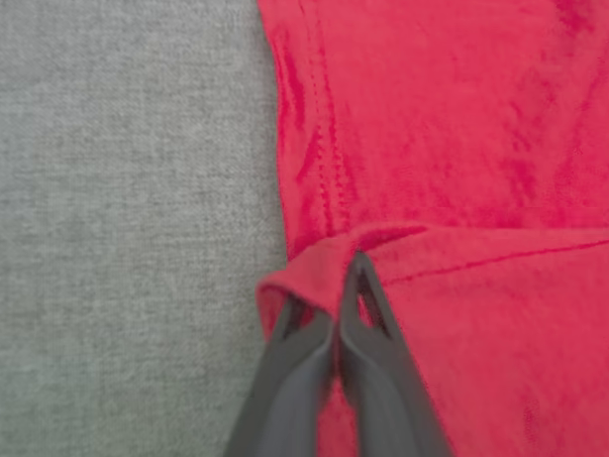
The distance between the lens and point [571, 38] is 15 cm.
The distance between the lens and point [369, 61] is 14 cm.
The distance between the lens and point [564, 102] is 14 cm.
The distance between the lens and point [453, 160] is 13 cm.
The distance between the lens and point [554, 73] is 15 cm.
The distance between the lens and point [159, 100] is 13 cm.
